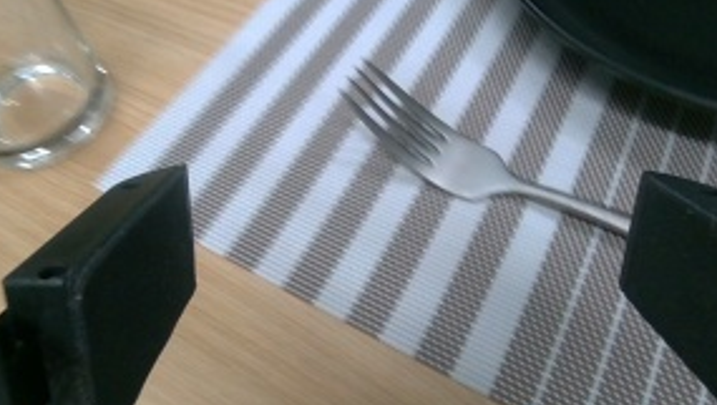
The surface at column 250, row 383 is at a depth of 16 cm.
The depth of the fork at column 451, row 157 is 19 cm.
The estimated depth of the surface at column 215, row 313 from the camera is 17 cm.
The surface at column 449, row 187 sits 19 cm from the camera.
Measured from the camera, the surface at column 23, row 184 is 20 cm away.
